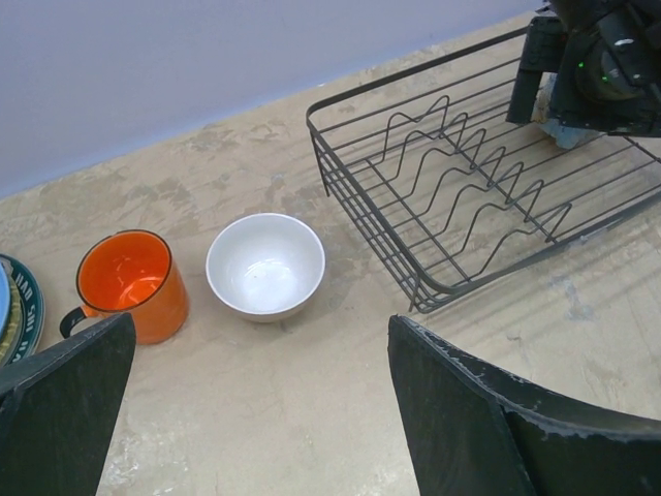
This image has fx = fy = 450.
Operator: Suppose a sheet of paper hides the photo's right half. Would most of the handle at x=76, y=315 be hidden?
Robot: No.
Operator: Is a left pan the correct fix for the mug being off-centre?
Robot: Yes.
